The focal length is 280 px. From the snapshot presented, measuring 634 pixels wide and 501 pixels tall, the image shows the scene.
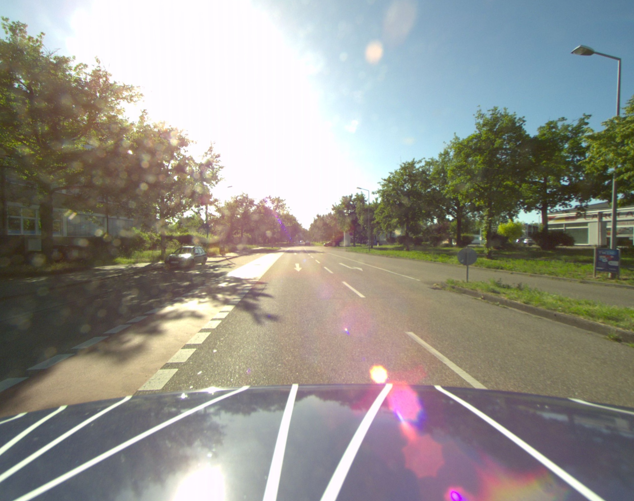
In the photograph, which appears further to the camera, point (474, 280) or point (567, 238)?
point (567, 238)

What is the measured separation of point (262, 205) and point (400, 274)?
43777mm

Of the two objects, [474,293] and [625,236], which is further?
[625,236]

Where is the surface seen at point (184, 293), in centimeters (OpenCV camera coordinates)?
(-470, 149, 945)

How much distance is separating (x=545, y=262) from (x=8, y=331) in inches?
935

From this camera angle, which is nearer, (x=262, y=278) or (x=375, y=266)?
(x=262, y=278)

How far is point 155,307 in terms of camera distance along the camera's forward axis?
7.42 metres

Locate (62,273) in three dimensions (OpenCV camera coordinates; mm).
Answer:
(-12239, 1100, 12389)

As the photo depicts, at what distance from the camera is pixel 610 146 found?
10.8 metres

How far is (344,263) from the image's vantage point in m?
20.9

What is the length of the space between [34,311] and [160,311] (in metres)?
3.52

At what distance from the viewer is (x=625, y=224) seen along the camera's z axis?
29182mm

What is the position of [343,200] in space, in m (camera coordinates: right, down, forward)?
(4.77, -9.69, 54.28)

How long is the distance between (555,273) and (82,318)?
18.0 meters

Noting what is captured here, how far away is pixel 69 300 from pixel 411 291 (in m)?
11.1

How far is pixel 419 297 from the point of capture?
8.64 metres

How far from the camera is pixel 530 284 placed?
11.8m

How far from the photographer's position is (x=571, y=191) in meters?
22.9

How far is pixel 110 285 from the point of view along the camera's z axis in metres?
11.0

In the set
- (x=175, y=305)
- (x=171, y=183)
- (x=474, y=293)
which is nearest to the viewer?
(x=175, y=305)

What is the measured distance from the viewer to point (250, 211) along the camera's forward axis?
6051 cm

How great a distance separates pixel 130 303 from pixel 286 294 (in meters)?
4.65

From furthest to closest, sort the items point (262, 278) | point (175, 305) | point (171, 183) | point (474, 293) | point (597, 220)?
point (597, 220) → point (171, 183) → point (262, 278) → point (474, 293) → point (175, 305)
